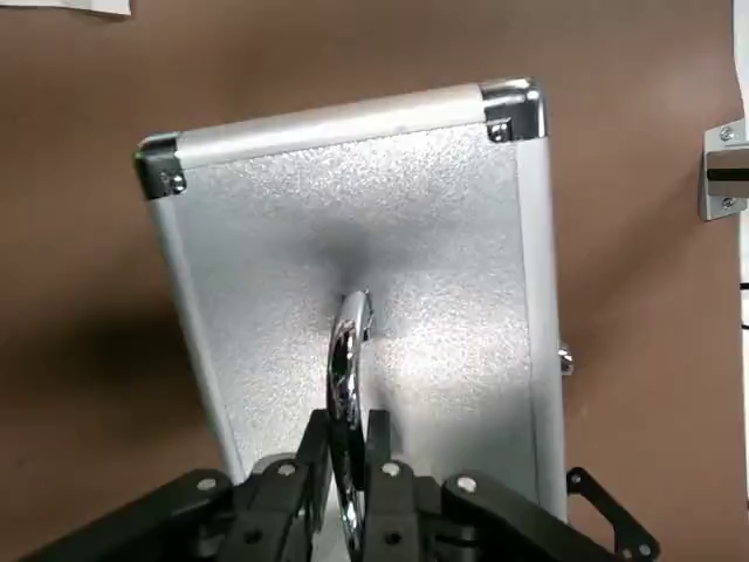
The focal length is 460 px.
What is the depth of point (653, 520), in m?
0.478
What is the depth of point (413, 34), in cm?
32.5
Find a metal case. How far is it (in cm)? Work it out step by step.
Pixel: (412, 198)
Opposite edges: (182, 319), (554, 297)
Apparent size = √((554 - 182)² + (319 - 297)²) = 373 px
Physical size ≈ 13.7 cm
Distance = focal length × physical size / apparent size = 460 × 13.7 / 373 = 16.9 cm
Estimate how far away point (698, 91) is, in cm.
37.3
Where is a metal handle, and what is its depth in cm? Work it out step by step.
Pixel: (352, 324)
Opposite edges: (341, 517), (352, 292)
Apparent size = √((352 - 341)² + (517 - 292)²) = 225 px
Physical size ≈ 7.1 cm
Distance = focal length × physical size / apparent size = 460 × 7.1 / 225 = 14.5 cm
